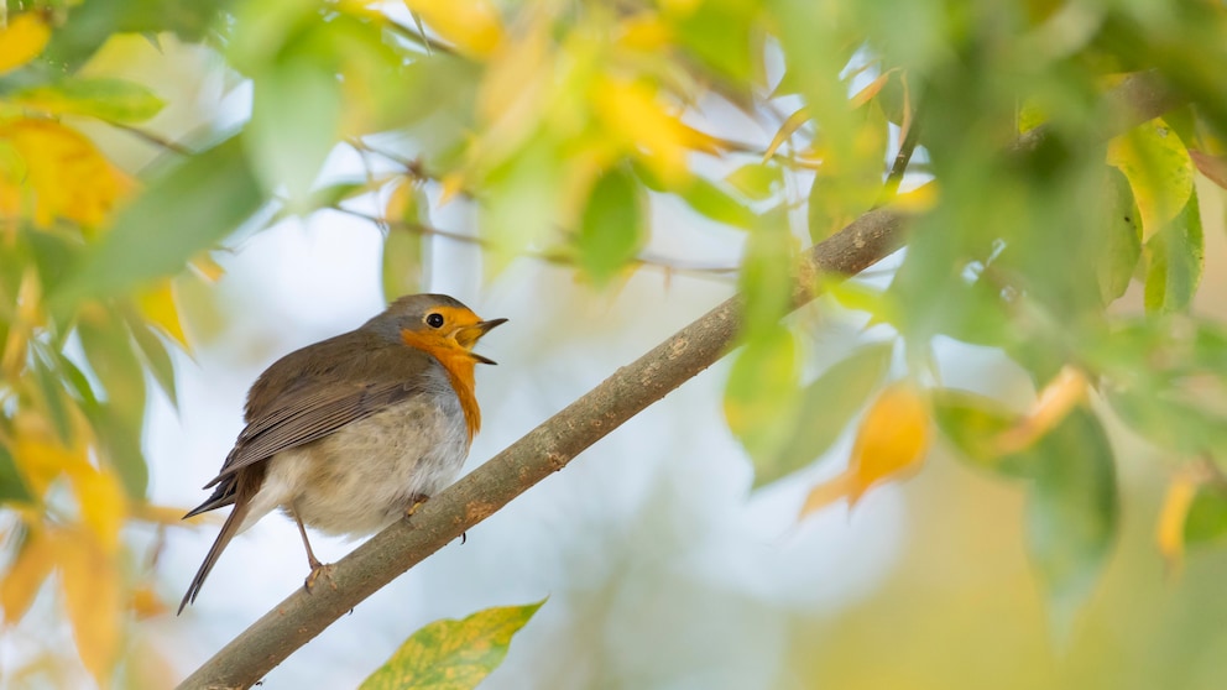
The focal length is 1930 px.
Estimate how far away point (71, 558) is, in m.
0.541
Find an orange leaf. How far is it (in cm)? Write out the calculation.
Position in the image: (92, 601)
Edges: (78, 529), (106, 684)
Size in the image = √((106 − 78)² + (684 − 529)²) = 158 px
Actual size ≈ 4.3 cm
Depth = focal length × actual size ÷ size in the image = 1930 × 4.3 ÷ 158 = 52.5 cm
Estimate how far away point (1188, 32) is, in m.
0.409
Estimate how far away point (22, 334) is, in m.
0.529
